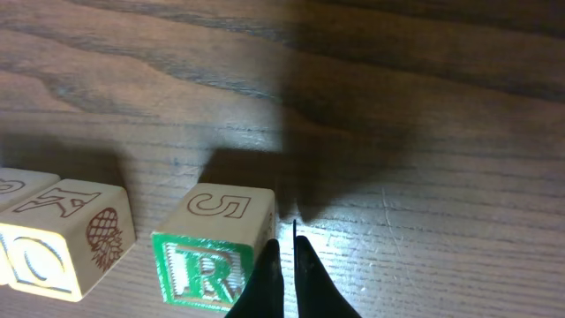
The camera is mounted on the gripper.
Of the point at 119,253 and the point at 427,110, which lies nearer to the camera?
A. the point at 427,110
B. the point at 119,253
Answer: A. the point at 427,110
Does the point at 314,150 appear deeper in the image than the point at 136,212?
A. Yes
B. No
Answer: B. No
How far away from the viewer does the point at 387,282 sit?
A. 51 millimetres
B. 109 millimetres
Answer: B. 109 millimetres
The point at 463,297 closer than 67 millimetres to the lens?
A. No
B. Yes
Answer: A. No
